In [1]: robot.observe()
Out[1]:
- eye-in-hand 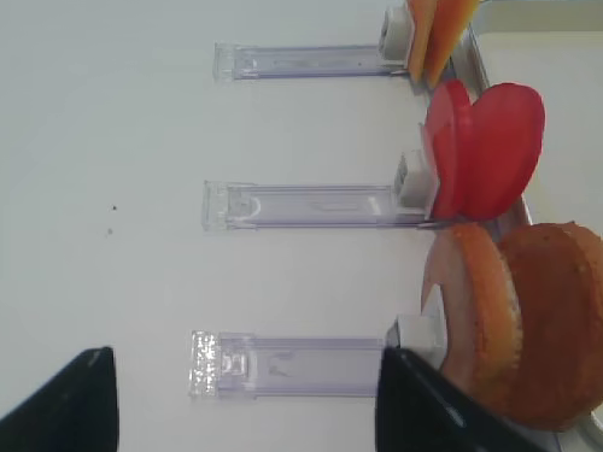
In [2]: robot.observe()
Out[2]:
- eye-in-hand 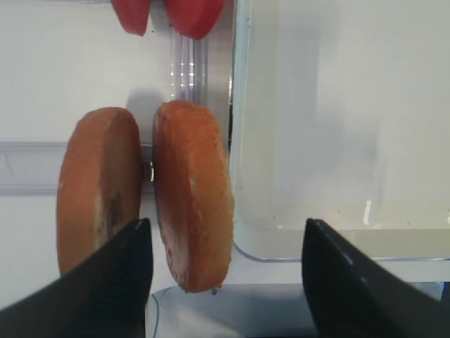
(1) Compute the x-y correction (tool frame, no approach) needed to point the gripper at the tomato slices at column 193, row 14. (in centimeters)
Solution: Left by 1.4 cm, up by 7.1 cm.
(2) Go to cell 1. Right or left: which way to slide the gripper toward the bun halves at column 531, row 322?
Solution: Right.
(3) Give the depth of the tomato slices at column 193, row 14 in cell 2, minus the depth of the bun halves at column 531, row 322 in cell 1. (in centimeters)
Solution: -13.2 cm.
